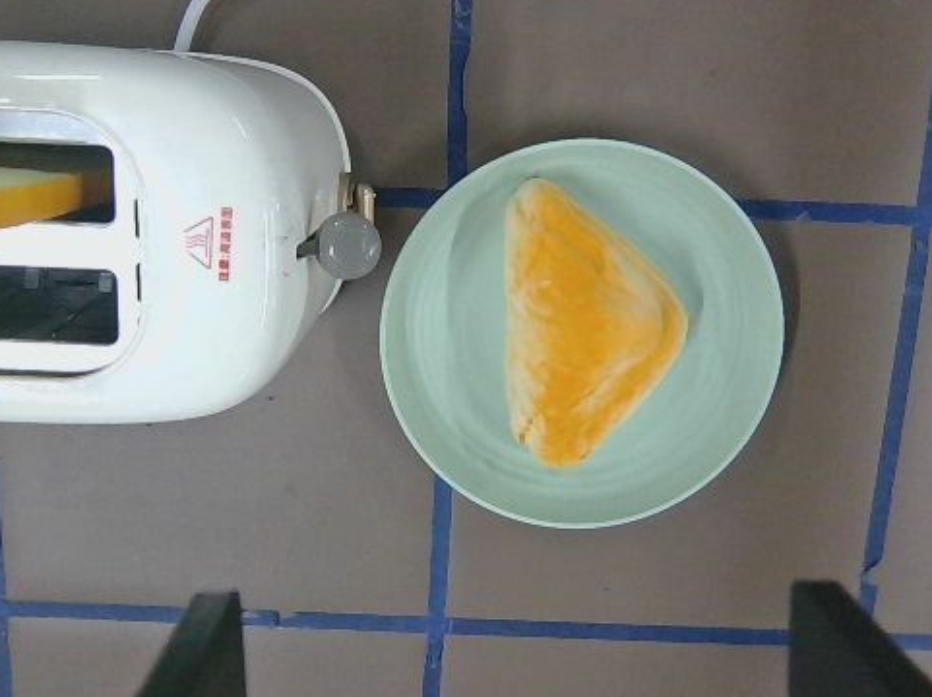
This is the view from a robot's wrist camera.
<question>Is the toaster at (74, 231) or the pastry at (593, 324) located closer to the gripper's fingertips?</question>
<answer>toaster</answer>
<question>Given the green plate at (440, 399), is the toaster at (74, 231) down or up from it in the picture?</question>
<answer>up</answer>
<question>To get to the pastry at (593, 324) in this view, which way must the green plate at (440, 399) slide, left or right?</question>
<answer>right</answer>
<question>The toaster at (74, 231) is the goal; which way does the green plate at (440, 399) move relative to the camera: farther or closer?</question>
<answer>closer</answer>
